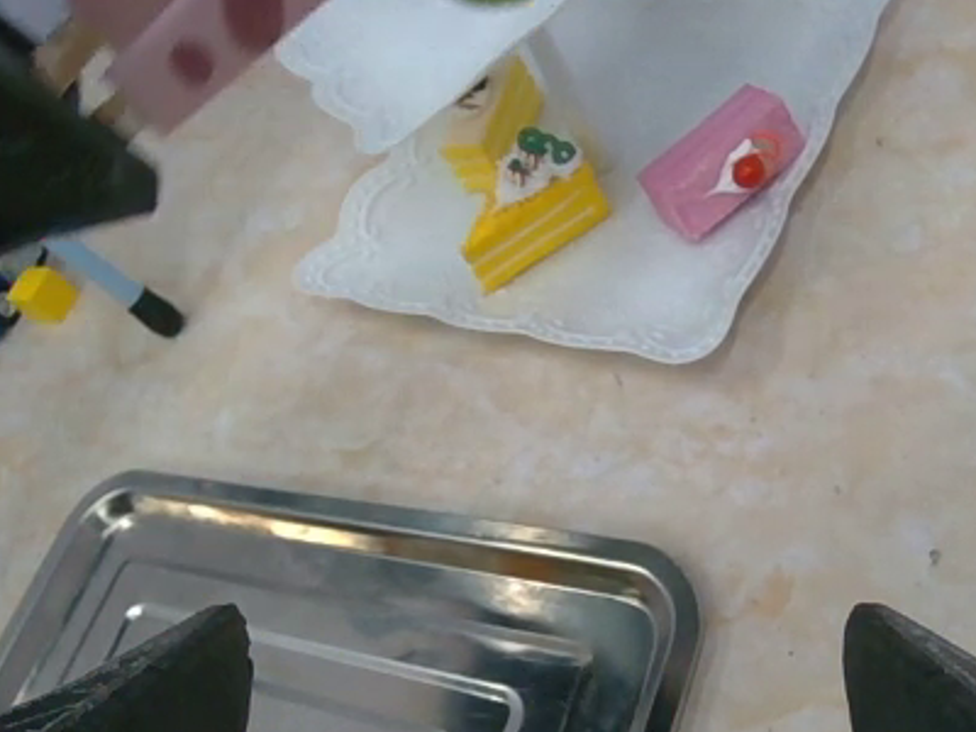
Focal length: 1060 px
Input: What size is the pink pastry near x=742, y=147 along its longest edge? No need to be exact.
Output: Around 7 cm
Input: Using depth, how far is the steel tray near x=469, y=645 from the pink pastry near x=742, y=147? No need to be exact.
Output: Around 24 cm
